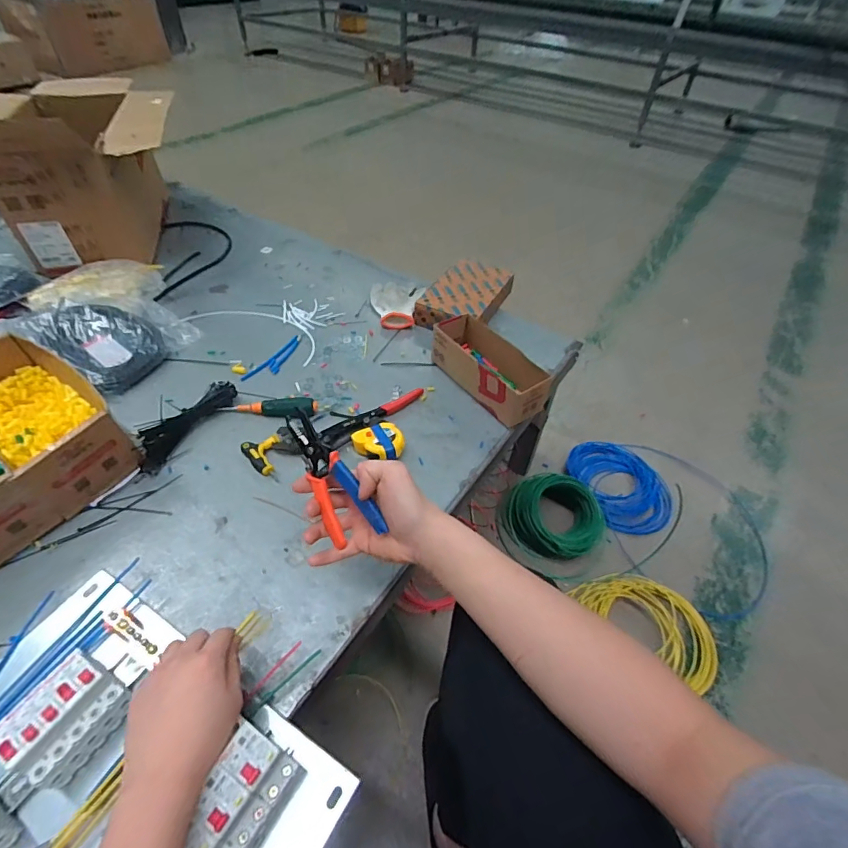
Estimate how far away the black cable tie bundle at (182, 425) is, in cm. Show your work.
Endpoints: (140, 467), (234, 385)
Actual span ≈ 20.4 cm
Apparent span = √((234 − 140)² + (467 − 385)²) = 125 px
Focal length ≈ 460 px
Depth = focal length × actual span ÷ apparent span = 460 × 20.4 ÷ 125 = 75.1 cm
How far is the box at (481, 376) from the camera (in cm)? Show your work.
Endpoints: (434, 324), (541, 411)
Actual span ≈ 25.1 cm
Apparent span = √((541 − 434)² + (411 − 324)²) = 138 px
Depth = focal length × actual span ÷ apparent span = 460 × 25.1 ÷ 138 = 83.7 cm
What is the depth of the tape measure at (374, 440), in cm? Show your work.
Endpoints: (351, 440), (405, 440)
Actual span ≈ 8.7 cm
Apparent span = 405 − 351 = 54 px
Depth = focal length × actual span ÷ apparent span = 460 × 8.7 ÷ 54 = 74.1 cm
